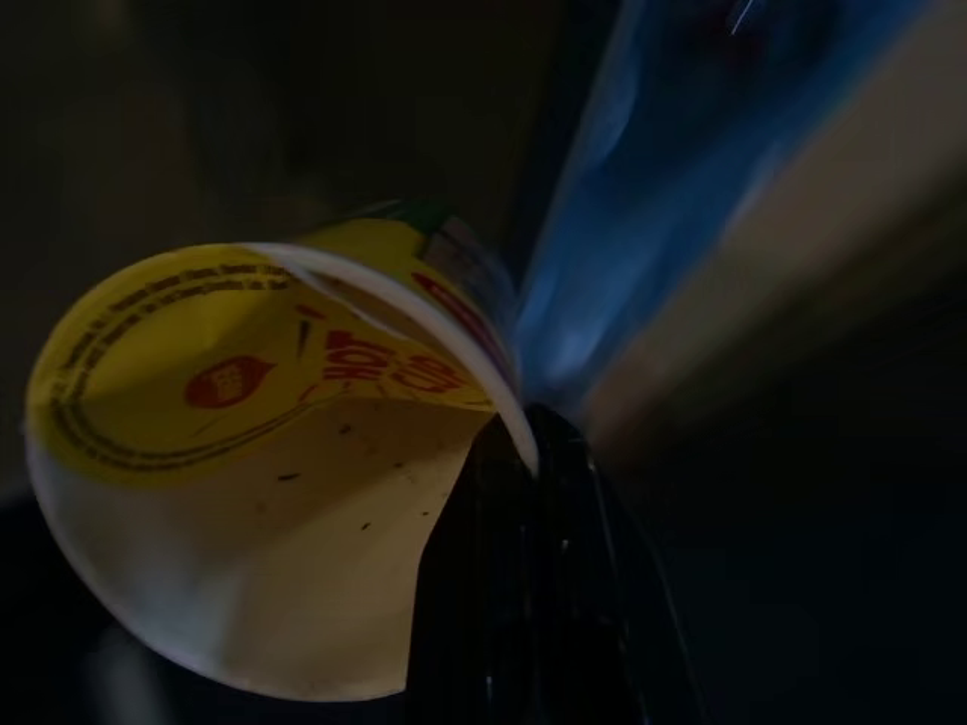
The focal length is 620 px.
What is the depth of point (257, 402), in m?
0.12
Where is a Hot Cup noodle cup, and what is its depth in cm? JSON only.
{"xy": [257, 416], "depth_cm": 12.0}
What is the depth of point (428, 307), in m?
0.08
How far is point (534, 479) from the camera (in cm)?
8.1
